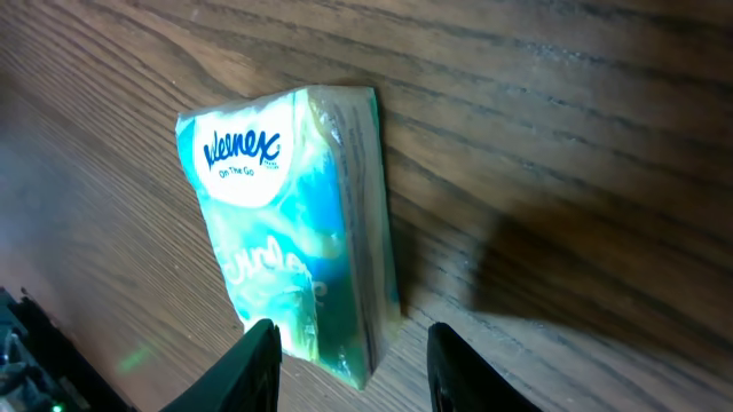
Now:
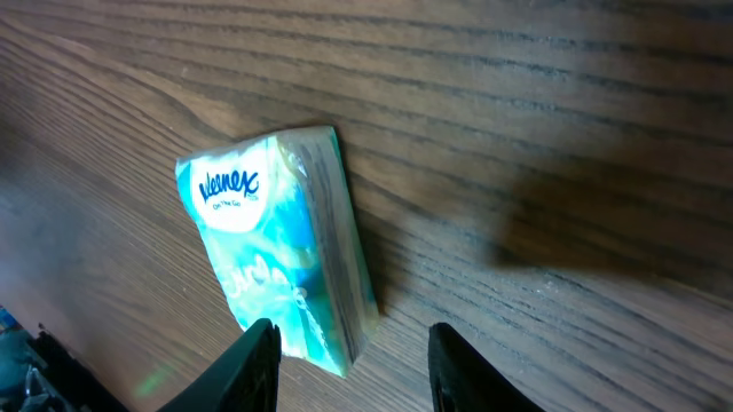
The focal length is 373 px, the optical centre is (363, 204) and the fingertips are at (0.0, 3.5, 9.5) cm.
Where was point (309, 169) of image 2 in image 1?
[343, 136]
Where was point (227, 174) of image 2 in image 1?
[240, 134]
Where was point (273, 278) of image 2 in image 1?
[286, 265]
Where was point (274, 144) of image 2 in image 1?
[303, 99]
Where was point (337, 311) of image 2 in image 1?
[361, 314]
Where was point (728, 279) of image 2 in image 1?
out of view
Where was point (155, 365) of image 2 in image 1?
[138, 343]
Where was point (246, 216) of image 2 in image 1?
[260, 188]
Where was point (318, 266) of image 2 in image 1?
[345, 256]
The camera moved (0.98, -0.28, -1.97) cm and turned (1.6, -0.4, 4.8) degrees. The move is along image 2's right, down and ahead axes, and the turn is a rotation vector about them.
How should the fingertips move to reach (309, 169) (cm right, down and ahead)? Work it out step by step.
In image 1: (343, 136)
Lens distortion: small
Corrected for the turn = (343, 136) rotated by (-1.6, 0.4, -4.8) degrees = (341, 149)
Shift in x = 341 - 309 = 32 px
Pixels from centre = 341 - 363 = -22 px
Depth = (focal length * move right - pixels from centre * move ahead) / shift = (373 * 0.98 - (-22) * (-1.97)) / 32 = (365.54 - 43.34) / 32 = 322.2 / 32 = 10.1 cm
Right of the camera = (x - centre x) * depth / focal length = (309 - 363) * 10.1 / 373 = -1.5 cm
Down from the camera = (y - centre y) * depth / focal length = (169 - 204) * 10.1 / 373 = -0.9 cm
From the fingertips = (right, down, depth) - fingertips = (-1.5, -0.9, 10.1) - (0.0, 3.5, 9.5) = (-1.5, -4.4, 0.6) cm
Between the fingers? no
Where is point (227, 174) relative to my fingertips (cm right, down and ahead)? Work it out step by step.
In image 1: (240, 134)
Lens distortion: small
Corrected for the turn = (240, 134) rotated by (-1.6, 0.4, -4.8) degrees = (238, 155)
Shift in y = 155 - 174 = -19 px
Pixels from centre = 155 - 204 = -49 px
Depth = (focal length * move down - pixels from centre * move ahead) / shift = (373 * (-0.28) - (-49) * (-1.97)) / (-19) = (-104.44 - 96.53) / (-19) = -200.97 / (-19) = 10.6 cm
Right of the camera = (x - centre x) * depth / focal length = (227 - 363) * 10.6 / 373 = -3.9 cm
Down from the camera = (y - centre y) * depth / focal length = (174 - 204) * 10.6 / 373 = -0.9 cm
From the fingertips = (right, down, depth) - fingertips = (-3.9, -0.9, 10.6) - (0.0, 3.5, 9.5) = (-3.9, -4.4, 1.1) cm
Between the fingers? no
